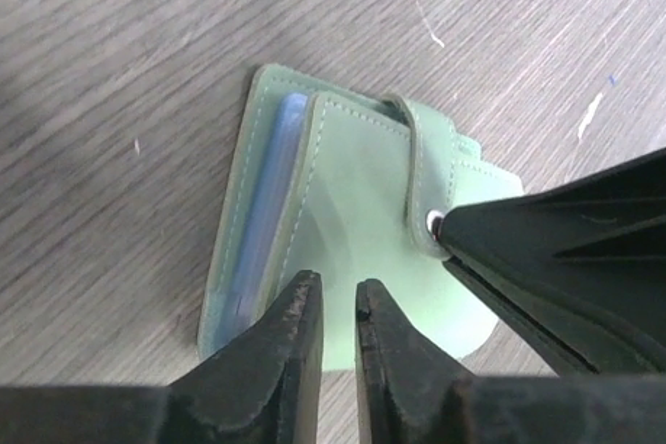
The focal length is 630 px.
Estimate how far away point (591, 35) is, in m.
0.287
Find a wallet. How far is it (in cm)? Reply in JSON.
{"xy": [356, 166], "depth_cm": 15.5}
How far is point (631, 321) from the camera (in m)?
0.121
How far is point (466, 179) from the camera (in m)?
0.180
